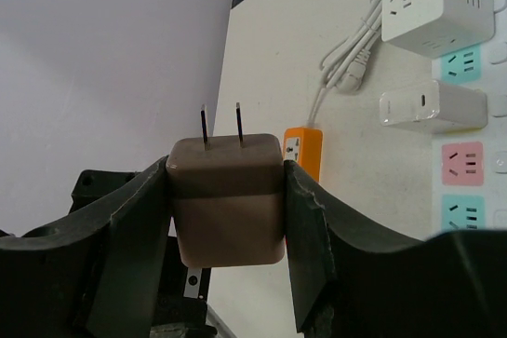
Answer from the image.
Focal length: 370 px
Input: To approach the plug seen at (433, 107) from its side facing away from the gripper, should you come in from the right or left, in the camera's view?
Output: Right.
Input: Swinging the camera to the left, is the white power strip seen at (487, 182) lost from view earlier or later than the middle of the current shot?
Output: Earlier.
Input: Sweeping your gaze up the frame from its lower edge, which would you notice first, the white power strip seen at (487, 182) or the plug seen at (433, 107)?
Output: The white power strip.
